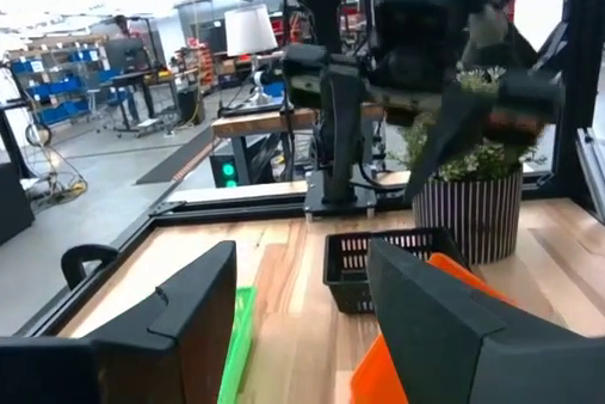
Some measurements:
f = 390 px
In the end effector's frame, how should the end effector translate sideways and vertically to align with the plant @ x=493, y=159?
241 mm right, 59 mm down
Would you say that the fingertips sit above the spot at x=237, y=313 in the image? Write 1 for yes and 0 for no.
1
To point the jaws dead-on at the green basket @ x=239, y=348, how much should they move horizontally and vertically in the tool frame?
45 mm left, 229 mm down
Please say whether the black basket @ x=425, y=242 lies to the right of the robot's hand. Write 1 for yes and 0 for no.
1
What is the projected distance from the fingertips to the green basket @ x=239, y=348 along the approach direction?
219 mm
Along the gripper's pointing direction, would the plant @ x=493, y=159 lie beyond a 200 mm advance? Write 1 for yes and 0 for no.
1
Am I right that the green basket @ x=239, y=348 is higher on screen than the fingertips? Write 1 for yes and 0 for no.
0
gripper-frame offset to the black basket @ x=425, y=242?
187 mm right, 176 mm down, 352 mm forward
